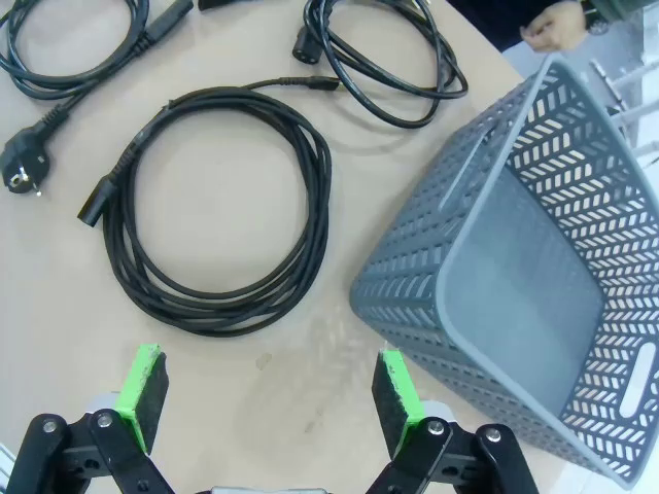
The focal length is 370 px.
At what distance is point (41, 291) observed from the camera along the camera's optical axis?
0.201 meters

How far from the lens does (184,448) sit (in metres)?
0.221

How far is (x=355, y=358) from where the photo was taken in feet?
0.873

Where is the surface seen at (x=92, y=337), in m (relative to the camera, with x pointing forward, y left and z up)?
(0.210, 0.157, -0.053)

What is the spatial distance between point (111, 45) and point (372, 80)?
0.221 meters

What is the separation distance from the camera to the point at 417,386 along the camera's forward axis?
0.914 ft

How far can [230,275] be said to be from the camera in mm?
245

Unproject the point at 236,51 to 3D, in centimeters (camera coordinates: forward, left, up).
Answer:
(26.1, 7.4, 16.2)

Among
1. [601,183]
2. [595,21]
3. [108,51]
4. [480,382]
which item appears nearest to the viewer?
[480,382]

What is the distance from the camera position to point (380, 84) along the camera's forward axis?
298mm

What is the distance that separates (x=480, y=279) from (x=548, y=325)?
0.348 feet

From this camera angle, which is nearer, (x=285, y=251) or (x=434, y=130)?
(x=285, y=251)

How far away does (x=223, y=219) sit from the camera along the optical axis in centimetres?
24.7

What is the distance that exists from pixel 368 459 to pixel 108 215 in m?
0.256

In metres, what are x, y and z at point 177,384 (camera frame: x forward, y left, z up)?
(0.225, 0.101, -0.085)

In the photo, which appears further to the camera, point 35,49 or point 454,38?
point 454,38

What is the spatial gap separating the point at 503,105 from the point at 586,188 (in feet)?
0.432

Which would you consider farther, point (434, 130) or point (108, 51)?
point (434, 130)

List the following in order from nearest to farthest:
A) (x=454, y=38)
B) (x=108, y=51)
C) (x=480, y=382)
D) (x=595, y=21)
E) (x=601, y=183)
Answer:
(x=480, y=382) < (x=108, y=51) < (x=601, y=183) < (x=454, y=38) < (x=595, y=21)

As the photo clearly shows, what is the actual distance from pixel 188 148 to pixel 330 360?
0.180m

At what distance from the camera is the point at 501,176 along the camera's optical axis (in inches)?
12.81

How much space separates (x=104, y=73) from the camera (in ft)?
0.701

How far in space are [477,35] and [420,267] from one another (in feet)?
1.084
